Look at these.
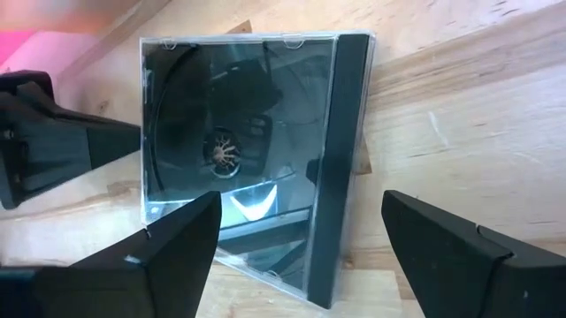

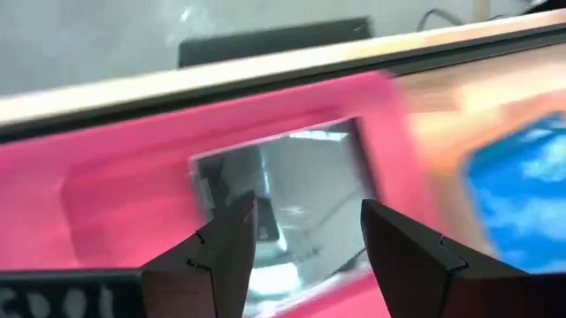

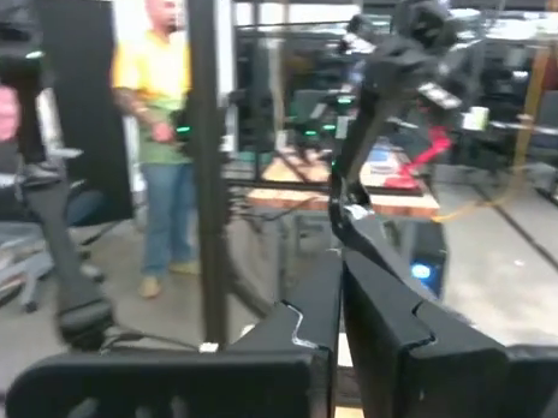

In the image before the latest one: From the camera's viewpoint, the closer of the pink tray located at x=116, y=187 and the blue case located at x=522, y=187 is the pink tray.
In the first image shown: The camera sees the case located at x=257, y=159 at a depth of 0.150 m.
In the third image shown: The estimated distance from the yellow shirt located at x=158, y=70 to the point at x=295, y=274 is 1.405 m.
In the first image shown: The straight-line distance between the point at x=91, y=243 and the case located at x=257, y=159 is 0.220 m.
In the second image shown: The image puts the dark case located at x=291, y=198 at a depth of 0.238 m.
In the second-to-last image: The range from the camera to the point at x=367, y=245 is 0.098 m.
